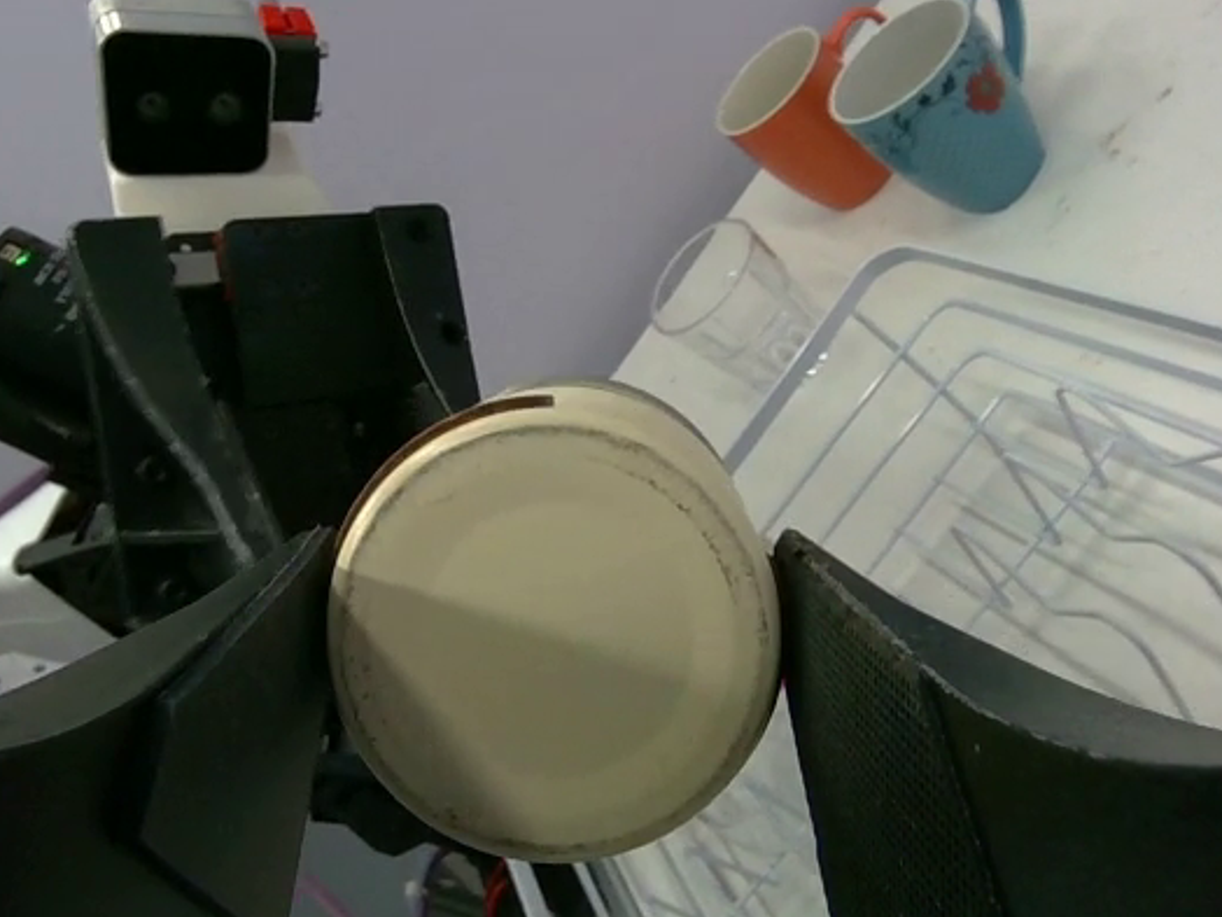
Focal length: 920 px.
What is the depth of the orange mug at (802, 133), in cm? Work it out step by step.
Real size ≈ 10.4 cm
Edge pixels: (798, 29), (805, 194)
Size in pixels = √((805 - 798)² + (194 - 29)²) = 165 px
Depth = focal length · real size / size in pixels = 920 · 10.4 / 165 = 58.0 cm
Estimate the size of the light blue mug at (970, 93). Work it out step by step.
Real size ≈ 11.3 cm
Edge pixels: (890, 19), (1042, 160)
Size in pixels = √((1042 - 890)² + (160 - 19)²) = 207 px
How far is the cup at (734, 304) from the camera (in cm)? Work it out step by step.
Real size ≈ 7.3 cm
Edge pixels: (704, 355), (769, 248)
Size in pixels = √((769 - 704)² + (355 - 248)²) = 125 px
Depth = focal length · real size / size in pixels = 920 · 7.3 / 125 = 53.7 cm
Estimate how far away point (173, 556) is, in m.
0.199
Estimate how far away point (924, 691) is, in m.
0.086
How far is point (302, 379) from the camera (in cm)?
23.1
